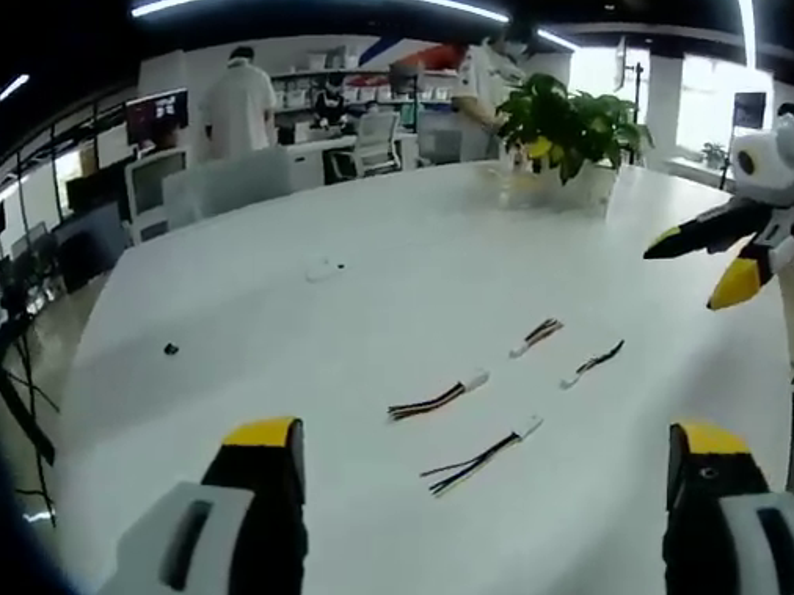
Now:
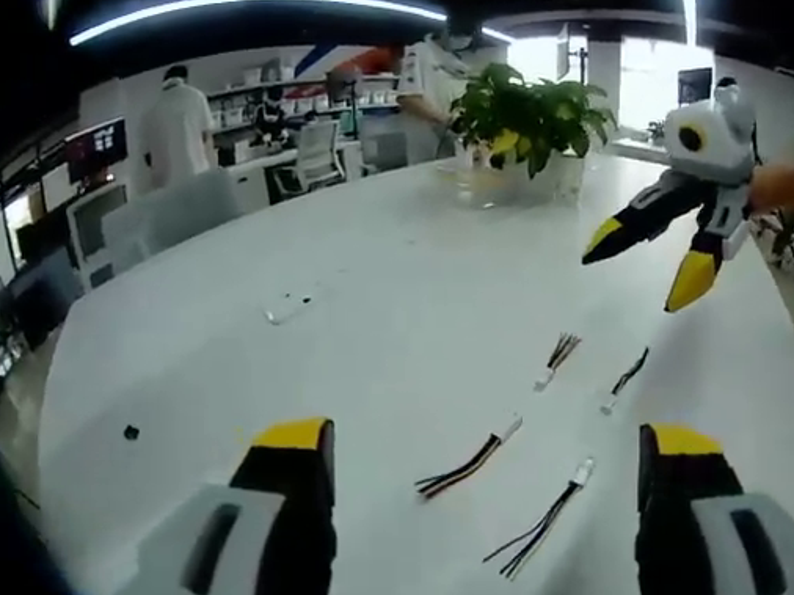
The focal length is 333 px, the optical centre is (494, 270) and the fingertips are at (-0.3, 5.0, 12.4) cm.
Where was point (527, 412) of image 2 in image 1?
[495, 372]
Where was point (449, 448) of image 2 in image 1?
[424, 387]
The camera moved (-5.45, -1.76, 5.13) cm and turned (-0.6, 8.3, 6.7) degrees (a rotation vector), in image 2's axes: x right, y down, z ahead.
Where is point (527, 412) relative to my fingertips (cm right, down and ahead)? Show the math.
In image 1: (495, 372)
Lens distortion: small
Without the rotation = (495, 372) rotated by (0.6, -8.3, -6.7) degrees = (458, 371)
Shift in x = 458 - 527 = -69 px
Pixels from centre = 458 - 494 = -36 px
Depth = (focal length × move right - pixels from centre × move ahead) / shift = (333 × (-5.45) - (-36) × 5.13) / (-69) = (-1814.85 - (-184.68)) / (-69) = -1630.17 / (-69) = 23.6 cm
Right of the camera ≈ 2.5 cm
Down from the camera ≈ 10.7 cm
Offset = (right, down, depth) - fingertips = (2.5, 10.7, 23.6) - (-0.3, 5.0, 12.4) = (2.8, 5.7, 11.2) cm
Between the fingers? no
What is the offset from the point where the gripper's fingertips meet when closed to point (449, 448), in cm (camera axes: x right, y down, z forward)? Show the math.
In image 1: (424, 387)
Lens distortion: large, but it mostly cancels out here
Without the rotation = (424, 387) rotated by (0.6, -8.3, -6.7) degrees = (387, 398)
Shift in x = 387 - 449 = -62 px
Pixels from centre = 387 - 494 = -107 px
Depth = (focal length × move right - pixels from centre × move ahead) / shift = (333 × (-5.45) - (-107) × 5.13) / (-62) = (-1814.85 - (-548.91)) / (-62) = -1265.94 / (-62) = 20.4 cm
Right of the camera ≈ -3.1 cm
Down from the camera ≈ 12.2 cm
Offset = (right, down, depth) - fingertips = (-3.1, 12.2, 20.4) - (-0.3, 5.0, 12.4) = (-2.8, 7.2, 8.0) cm
Between the fingers? no
